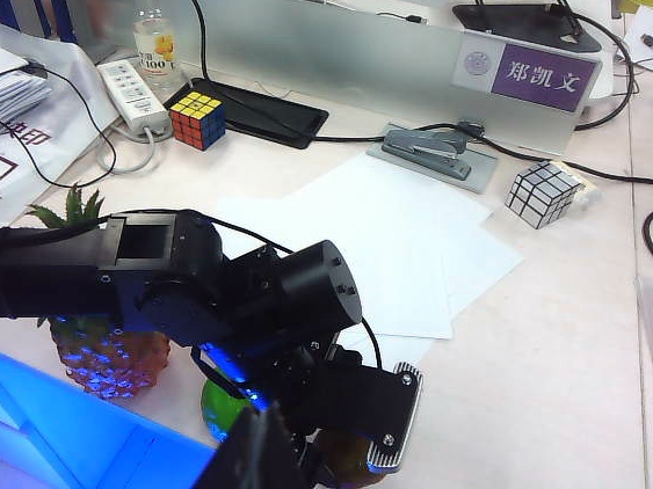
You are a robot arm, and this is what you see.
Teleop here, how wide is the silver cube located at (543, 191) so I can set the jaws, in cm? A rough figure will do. 8 cm.
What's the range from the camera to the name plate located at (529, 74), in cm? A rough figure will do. 75 cm.
